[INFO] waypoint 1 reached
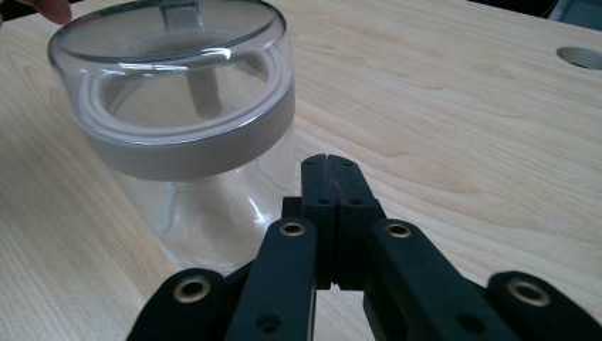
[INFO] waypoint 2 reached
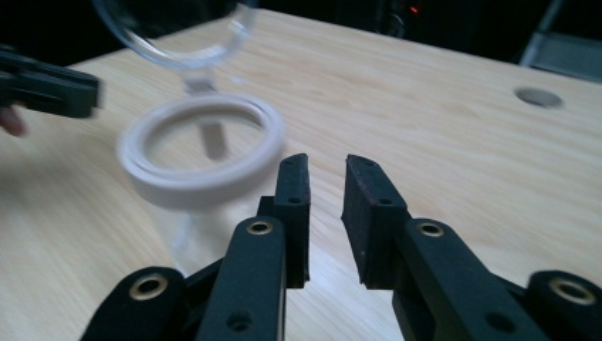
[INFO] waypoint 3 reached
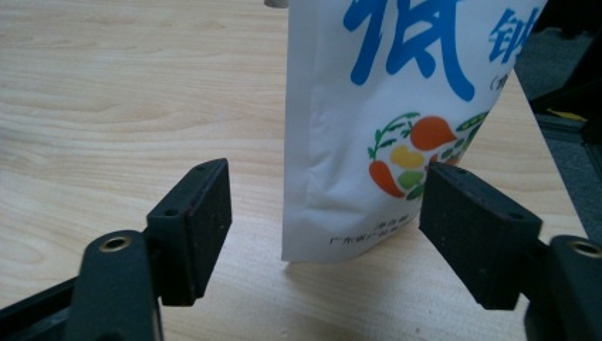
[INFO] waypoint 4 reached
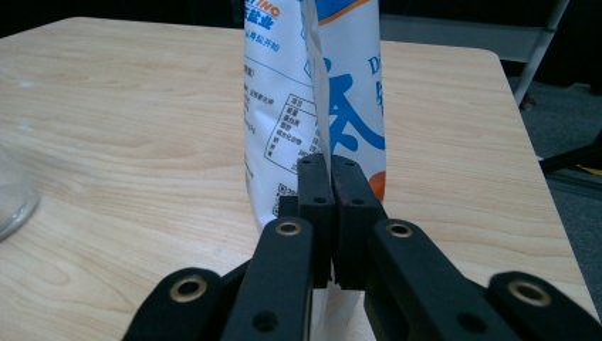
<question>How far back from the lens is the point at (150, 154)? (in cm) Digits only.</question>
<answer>27.0</answer>
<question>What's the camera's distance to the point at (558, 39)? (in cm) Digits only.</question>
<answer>150.9</answer>
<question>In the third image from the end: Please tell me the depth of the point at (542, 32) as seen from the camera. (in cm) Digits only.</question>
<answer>124.7</answer>
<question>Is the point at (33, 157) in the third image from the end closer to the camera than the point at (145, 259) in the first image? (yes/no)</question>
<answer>No.</answer>
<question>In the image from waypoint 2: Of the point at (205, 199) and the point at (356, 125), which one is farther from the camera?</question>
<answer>point at (356, 125)</answer>
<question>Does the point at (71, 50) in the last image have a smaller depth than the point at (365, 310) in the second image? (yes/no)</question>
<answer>No.</answer>
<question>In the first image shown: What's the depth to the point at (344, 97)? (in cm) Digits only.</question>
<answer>26.4</answer>
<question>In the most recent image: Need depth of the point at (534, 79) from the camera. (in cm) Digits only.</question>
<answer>168.0</answer>
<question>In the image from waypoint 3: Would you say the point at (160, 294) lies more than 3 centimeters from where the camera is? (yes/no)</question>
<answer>Yes.</answer>
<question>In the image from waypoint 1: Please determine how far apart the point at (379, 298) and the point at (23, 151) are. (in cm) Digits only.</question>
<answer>26.4</answer>
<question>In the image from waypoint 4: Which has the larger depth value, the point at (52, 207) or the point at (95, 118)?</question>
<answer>point at (95, 118)</answer>
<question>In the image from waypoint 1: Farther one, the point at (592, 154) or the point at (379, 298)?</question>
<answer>point at (592, 154)</answer>
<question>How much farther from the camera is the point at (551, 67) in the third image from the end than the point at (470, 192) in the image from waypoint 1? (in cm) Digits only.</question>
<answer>108.5</answer>
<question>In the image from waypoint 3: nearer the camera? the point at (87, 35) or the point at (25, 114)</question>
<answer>point at (25, 114)</answer>
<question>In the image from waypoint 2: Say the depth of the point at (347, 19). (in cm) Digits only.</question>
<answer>145.5</answer>
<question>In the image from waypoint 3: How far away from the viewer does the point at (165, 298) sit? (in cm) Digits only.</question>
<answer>7.2</answer>
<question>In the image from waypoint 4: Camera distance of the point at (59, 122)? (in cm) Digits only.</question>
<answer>31.6</answer>
